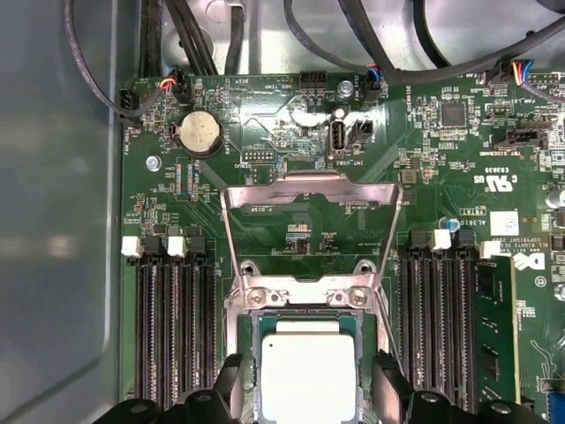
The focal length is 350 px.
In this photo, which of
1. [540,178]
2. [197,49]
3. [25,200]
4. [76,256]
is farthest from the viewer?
[197,49]

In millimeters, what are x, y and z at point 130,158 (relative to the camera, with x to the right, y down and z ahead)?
(-74, -29, 172)

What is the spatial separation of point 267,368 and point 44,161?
0.401 feet

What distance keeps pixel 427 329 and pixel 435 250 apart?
3.8 cm

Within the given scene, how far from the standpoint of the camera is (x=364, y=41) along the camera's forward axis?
0.436ft

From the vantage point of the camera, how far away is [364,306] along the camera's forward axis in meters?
0.16

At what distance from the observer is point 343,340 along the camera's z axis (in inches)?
6.19

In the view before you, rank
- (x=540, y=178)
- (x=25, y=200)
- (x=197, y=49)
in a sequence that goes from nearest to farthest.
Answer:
(x=25, y=200), (x=540, y=178), (x=197, y=49)

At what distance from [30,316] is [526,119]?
22.3 centimetres

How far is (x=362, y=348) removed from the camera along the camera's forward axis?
6.34 inches

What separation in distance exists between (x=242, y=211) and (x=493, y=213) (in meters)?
0.12

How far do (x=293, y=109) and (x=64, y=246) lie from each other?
4.57 inches

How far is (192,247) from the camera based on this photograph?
0.15 metres

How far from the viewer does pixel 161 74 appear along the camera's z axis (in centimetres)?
19.2

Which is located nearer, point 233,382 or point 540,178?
point 233,382

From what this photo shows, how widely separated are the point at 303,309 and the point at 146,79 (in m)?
0.14

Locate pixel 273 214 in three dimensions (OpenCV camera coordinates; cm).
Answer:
(-0.4, -0.1, 16.9)

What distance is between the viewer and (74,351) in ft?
0.45

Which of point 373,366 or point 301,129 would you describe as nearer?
point 373,366

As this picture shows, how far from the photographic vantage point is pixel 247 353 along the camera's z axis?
0.535 ft

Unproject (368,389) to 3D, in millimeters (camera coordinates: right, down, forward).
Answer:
(40, 78, 157)

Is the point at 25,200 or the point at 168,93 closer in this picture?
the point at 25,200

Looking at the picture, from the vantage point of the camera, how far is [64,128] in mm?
134
